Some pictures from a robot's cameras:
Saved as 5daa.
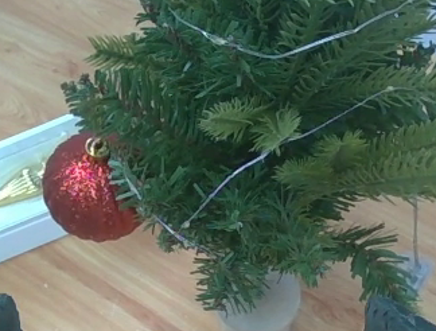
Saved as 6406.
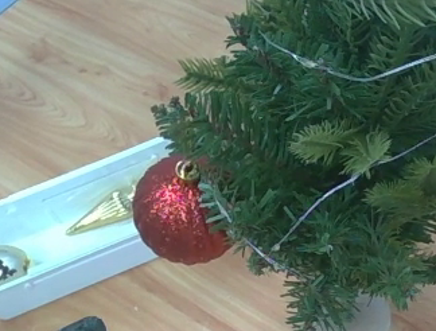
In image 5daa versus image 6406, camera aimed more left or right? Right
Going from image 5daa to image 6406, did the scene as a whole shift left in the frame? No
